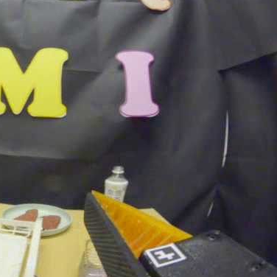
Input: Looking at this photo, what's the depth of pixel (42, 116), in m? No need to be exact. Format: JSON
Output: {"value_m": 0.79}
Input: Distance of pixel (29, 194) from the lens, in m? No need to be exact. Format: JSON
Output: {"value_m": 0.78}
Input: Tell me the distance between the camera and pixel (133, 183). Use m. No need to be exact. Format: JSON
Output: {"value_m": 0.92}
Input: Give me the direct distance from pixel (42, 116) to pixel (29, 194). Use m. No need to be exact. Format: JSON
Output: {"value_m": 0.33}
Input: distance camera pixel (17, 130)
Use m. No need to be exact. Format: JSON
Output: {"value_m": 0.75}
Input: How far do you reckon pixel (38, 191) is from pixel (60, 141), in m? No need to be exact. Format: JSON
Output: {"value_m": 0.23}
Input: What depth would a depth sensor at the camera report for pixel (7, 134), in m? No need to be exact. Format: JSON
Output: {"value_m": 0.74}
Input: does pixel (60, 141) sit further than 1 m away from the lens
Format: JSON
Output: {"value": false}
